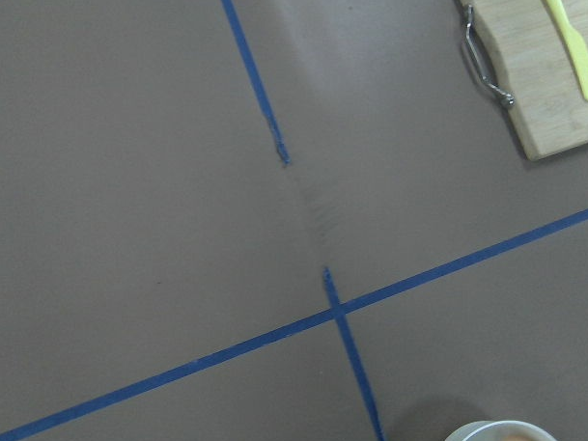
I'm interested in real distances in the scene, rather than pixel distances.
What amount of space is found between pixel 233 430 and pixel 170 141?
268 mm

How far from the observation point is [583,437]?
417 millimetres

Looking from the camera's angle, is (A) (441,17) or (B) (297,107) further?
(A) (441,17)

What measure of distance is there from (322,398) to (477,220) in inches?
8.89

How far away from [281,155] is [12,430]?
1.089ft

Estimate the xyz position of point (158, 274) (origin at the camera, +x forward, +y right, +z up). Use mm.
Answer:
(403, -121, -49)

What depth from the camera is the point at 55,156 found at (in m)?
0.412

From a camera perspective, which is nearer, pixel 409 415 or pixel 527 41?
pixel 409 415

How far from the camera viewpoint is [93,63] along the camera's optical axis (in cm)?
43.1

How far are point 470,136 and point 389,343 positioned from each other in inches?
8.78

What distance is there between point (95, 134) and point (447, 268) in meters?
0.356

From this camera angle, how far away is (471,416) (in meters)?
0.409

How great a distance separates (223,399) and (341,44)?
0.361m

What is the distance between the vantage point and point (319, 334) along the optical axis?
40.8cm

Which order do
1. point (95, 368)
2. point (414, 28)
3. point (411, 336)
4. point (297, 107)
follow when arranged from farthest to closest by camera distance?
1. point (414, 28)
2. point (297, 107)
3. point (411, 336)
4. point (95, 368)

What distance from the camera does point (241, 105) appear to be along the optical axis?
439 millimetres

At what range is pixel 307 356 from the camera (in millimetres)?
404

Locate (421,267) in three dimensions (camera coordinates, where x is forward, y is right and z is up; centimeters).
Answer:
(42.9, 12.2, -4.5)

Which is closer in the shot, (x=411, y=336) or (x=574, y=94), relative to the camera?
(x=411, y=336)

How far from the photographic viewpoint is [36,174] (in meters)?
0.407

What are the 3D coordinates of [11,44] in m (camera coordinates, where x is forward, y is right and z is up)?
(0.426, -0.269, 0.168)

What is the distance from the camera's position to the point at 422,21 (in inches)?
18.71

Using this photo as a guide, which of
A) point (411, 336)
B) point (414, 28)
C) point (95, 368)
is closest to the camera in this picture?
point (95, 368)
